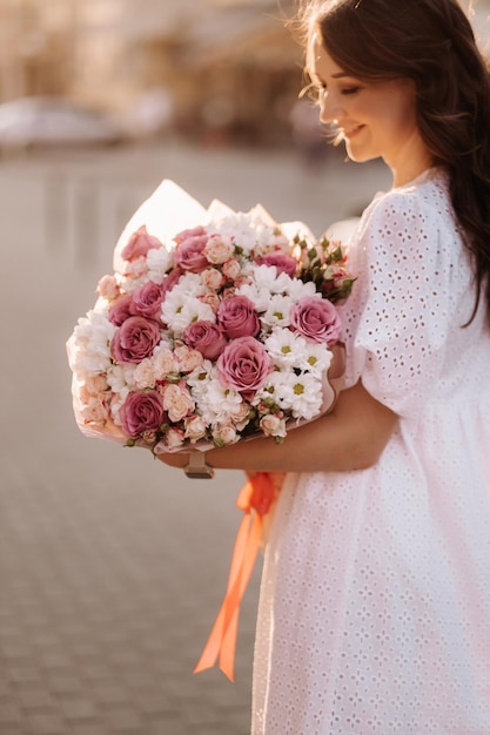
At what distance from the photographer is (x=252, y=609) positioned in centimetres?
453

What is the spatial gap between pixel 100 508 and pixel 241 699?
1.86 meters

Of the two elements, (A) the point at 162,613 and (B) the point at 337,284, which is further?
(A) the point at 162,613

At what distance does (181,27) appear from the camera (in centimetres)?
4006

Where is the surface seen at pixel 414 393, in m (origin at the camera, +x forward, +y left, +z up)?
(1.99, -0.29, -0.05)

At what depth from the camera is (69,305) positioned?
10344 millimetres

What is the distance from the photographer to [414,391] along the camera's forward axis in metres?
1.99

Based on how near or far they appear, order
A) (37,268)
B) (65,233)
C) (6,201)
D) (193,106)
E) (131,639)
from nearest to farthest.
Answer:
(131,639) → (37,268) → (65,233) → (6,201) → (193,106)

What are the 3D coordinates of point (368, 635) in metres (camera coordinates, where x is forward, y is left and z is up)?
(2.06, -0.22, -0.48)

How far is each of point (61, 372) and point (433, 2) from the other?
6.23 metres

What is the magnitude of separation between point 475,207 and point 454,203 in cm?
4

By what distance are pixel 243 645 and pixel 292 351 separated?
2493 mm

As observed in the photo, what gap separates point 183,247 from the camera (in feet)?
6.95

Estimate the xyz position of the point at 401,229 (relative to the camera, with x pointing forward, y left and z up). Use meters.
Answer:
(1.96, -0.27, 0.23)

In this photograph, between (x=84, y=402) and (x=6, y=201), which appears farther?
(x=6, y=201)

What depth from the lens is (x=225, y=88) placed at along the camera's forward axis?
4031cm

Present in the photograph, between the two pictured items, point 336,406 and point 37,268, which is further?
point 37,268

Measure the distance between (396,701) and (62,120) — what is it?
29.4 meters

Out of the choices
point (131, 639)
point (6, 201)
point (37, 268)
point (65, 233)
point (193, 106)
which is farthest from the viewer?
point (193, 106)

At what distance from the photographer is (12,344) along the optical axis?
349 inches

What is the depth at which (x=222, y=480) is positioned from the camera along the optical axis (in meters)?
6.04

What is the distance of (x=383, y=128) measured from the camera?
2.12 metres

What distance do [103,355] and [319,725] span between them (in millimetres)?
759
